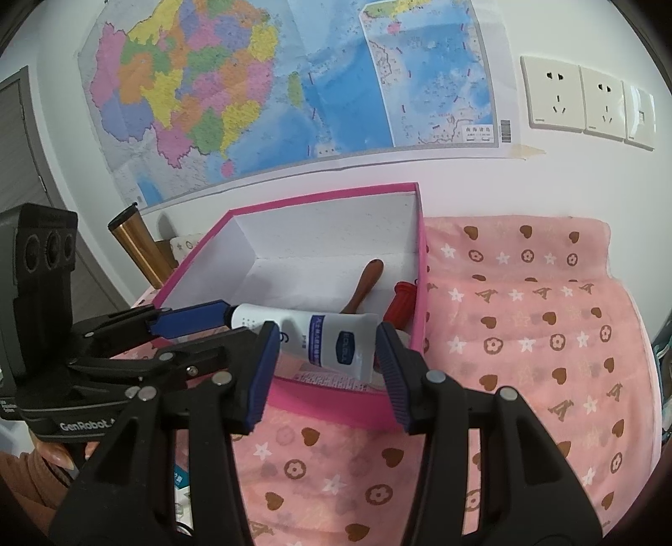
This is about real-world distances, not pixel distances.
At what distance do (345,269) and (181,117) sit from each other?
1.279 feet

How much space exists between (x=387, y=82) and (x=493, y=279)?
0.271 metres

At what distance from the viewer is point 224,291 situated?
14.93 inches

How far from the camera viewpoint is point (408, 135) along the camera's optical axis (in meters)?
0.269

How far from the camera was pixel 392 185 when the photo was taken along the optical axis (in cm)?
28.6

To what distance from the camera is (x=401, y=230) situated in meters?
0.326

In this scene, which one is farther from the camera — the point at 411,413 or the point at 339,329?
the point at 339,329

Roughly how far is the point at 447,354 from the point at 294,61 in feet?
1.232

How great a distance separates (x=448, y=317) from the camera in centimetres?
25.6

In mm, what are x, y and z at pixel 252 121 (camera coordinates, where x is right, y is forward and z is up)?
(-107, 324, 206)

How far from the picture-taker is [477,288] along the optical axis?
0.275m

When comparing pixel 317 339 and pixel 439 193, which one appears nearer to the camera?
pixel 317 339

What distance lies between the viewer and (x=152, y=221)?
1.971 feet

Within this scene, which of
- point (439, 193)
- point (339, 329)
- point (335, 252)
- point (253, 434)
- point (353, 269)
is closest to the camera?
point (339, 329)

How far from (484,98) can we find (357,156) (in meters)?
0.180

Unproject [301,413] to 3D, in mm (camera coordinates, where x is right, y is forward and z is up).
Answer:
(-22, 209, -138)

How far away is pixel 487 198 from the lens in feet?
0.907

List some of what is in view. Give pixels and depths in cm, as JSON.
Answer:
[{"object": "copper tumbler", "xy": [135, 248], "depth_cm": 44.3}, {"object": "pink heart-print cloth", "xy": [525, 336], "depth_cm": 19.9}, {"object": "wall map", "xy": [294, 84], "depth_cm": 26.9}]
